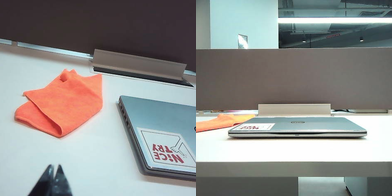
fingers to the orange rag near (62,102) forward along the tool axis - 30.4 centimeters
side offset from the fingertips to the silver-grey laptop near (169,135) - right: 19.2 centimeters
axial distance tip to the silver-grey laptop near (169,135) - 21.9 centimeters
